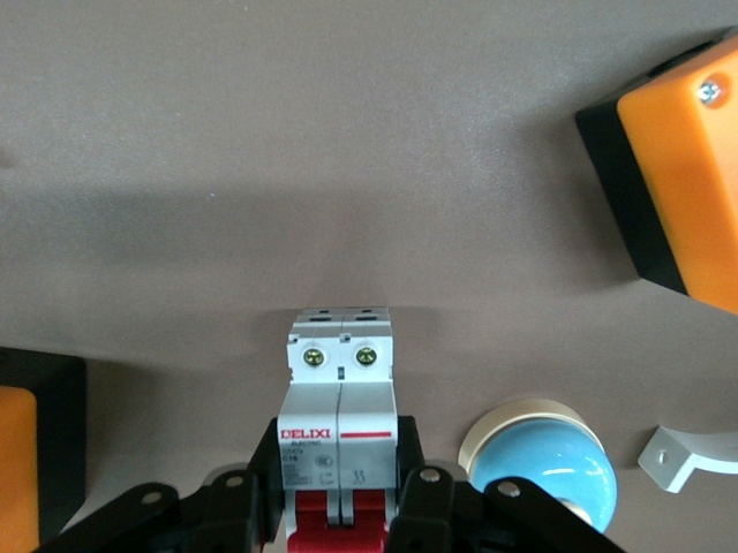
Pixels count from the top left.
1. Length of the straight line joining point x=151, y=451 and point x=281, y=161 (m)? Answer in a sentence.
Measured in 3D, the distance from point x=151, y=451 to point x=281, y=161 is 0.145 m.
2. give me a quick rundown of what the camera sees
A black gripper at the bottom edge is around a white DELIXI circuit breaker with a red toggle, over a plain grey surface. To its right are a shiny blue dome with a cream rim and a white handle-like bracket. Orange and black box-shaped items are partly in view at the upper right and lower left.
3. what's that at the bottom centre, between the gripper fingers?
It's a white DELIXI circuit breaker with a red toggle.
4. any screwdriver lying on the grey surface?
No, there's no screwdriver in view.
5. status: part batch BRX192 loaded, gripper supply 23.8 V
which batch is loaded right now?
Batch BRX192
